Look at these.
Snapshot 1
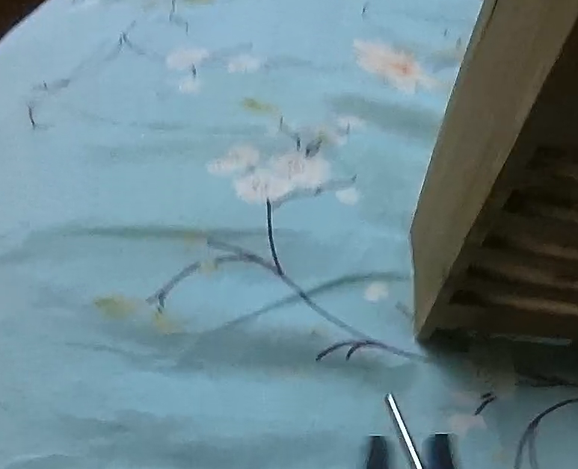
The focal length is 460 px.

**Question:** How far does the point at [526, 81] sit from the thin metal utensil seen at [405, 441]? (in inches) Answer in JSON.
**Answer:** {"estimate_in": 5.2}

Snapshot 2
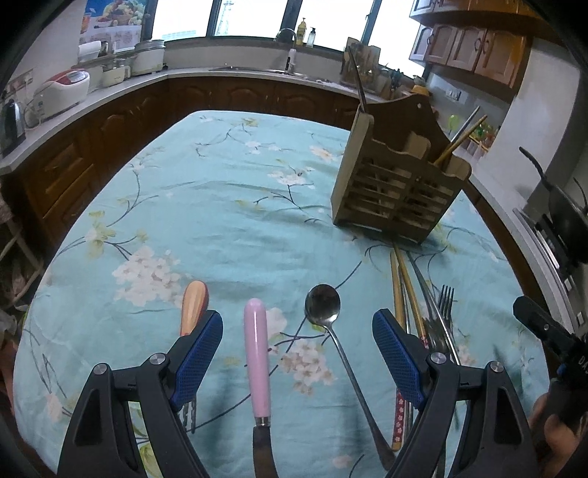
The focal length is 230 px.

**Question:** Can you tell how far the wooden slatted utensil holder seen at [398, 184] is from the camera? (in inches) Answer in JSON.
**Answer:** {"estimate_in": 10.9}

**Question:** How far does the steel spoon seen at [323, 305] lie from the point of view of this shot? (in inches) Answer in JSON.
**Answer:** {"estimate_in": 8.9}

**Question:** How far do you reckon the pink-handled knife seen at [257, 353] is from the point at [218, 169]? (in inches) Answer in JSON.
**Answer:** {"estimate_in": 12.2}

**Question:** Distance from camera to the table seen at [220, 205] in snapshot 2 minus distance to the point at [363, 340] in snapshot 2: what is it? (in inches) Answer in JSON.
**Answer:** {"estimate_in": 3.7}

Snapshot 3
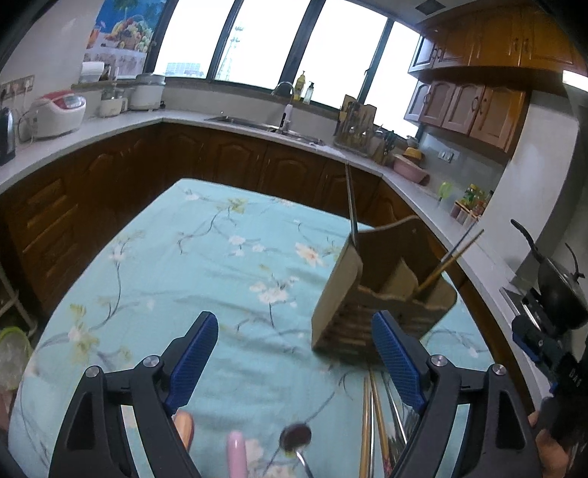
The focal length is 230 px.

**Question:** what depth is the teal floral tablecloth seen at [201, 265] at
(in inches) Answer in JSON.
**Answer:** {"estimate_in": 14.4}

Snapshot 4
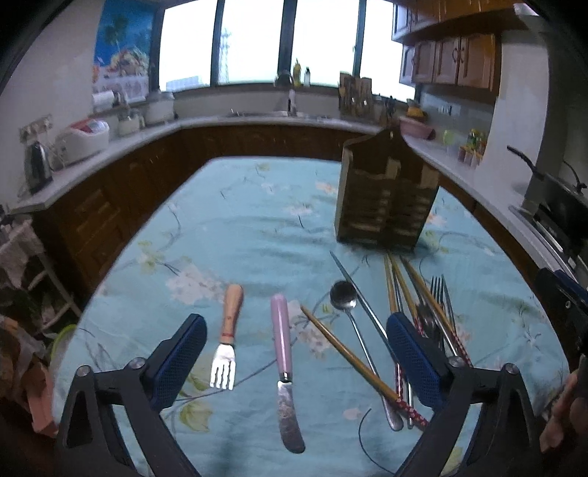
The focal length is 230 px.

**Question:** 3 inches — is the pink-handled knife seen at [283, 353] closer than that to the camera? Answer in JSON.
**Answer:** {"estimate": false}

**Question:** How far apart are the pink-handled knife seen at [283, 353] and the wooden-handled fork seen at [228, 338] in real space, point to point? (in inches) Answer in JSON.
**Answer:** {"estimate_in": 1.8}

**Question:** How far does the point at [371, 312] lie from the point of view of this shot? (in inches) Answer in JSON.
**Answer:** {"estimate_in": 8.0}

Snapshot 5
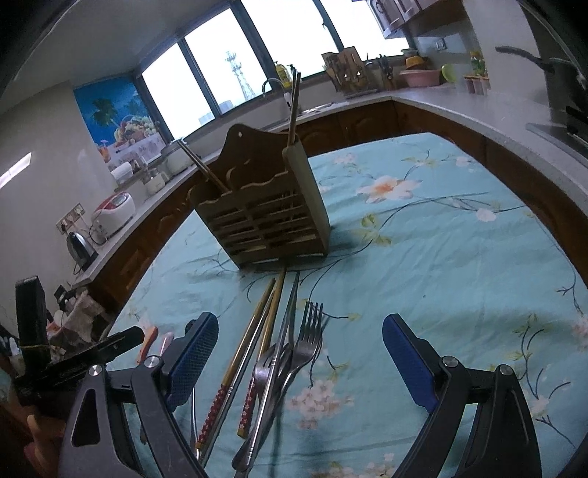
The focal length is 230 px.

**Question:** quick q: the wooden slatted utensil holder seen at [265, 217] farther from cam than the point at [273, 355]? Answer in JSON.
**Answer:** {"estimate": true}

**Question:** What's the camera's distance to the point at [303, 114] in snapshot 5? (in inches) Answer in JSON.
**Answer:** {"estimate_in": 51.9}

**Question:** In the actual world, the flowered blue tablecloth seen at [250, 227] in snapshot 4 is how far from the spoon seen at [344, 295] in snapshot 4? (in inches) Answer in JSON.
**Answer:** {"estimate_in": 6.2}

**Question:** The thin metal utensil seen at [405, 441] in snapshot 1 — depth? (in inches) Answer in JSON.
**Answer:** {"estimate_in": 6.3}

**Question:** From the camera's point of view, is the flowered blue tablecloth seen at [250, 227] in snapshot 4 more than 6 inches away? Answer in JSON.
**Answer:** {"estimate": true}

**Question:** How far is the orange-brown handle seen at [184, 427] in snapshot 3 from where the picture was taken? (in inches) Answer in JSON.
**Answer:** {"estimate_in": 6.2}

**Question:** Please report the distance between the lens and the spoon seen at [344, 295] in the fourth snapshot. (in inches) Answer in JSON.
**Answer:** {"estimate_in": 8.6}

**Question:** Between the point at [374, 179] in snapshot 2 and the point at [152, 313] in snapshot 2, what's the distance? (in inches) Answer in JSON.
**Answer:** {"estimate_in": 11.6}

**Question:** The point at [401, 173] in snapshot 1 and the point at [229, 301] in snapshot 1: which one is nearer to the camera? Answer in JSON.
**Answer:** {"estimate": "point at [229, 301] in snapshot 1"}

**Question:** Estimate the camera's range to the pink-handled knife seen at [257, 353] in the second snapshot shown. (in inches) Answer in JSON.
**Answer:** {"estimate_in": 7.0}

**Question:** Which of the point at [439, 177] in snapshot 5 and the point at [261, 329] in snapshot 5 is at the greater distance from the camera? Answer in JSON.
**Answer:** {"estimate": "point at [439, 177] in snapshot 5"}

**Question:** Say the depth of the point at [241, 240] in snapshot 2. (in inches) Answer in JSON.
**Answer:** {"estimate_in": 10.5}

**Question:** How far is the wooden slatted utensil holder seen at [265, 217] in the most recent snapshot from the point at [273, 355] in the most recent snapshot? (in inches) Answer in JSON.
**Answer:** {"estimate_in": 5.9}

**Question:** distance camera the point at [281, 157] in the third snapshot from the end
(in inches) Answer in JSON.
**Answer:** {"estimate_in": 54.0}

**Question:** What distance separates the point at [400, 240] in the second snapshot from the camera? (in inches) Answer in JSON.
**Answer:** {"estimate_in": 13.0}

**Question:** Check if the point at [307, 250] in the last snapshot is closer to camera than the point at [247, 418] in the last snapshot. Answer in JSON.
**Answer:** {"estimate": false}

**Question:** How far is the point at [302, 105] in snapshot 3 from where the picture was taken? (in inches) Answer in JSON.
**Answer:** {"estimate_in": 66.8}

